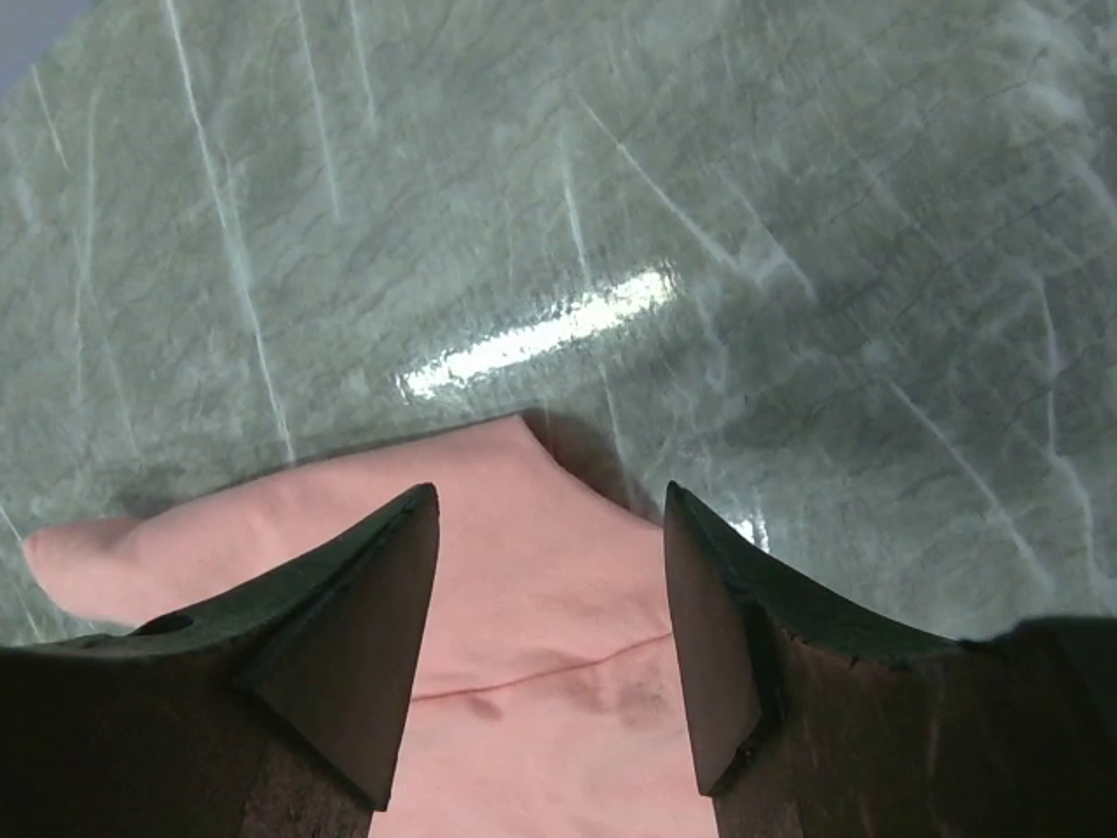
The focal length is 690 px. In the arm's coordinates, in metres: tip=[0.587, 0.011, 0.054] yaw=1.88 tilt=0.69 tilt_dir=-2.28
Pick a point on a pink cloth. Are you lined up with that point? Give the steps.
Pink cloth: pixel (548, 725)
Spot straight below the gripper: (604, 451)
Error right in the picture ≈ -0.017 m
Error up in the picture ≈ -0.094 m
Picture right, in the arm's axes = (cos(yaw), sin(yaw)) = (cos(1.88), sin(1.88)) = (-0.304, 0.953)
Picture up, in the arm's axes = (-sin(yaw), cos(yaw)) = (-0.953, -0.304)
Move = error right × picture right + error up × picture up = -0.017 × (-0.304, 0.953) + (-0.094) × (-0.953, -0.304) = (0.095, 0.012) m
Target = tip + move = (0.587, 0.011) + (0.095, 0.012) = (0.682, 0.023) m
Distance to move = √(0.095² + 0.012²) = 0.096 m
Lined up (within 0.02 m)? 0.096 ≥ 0.02, so no
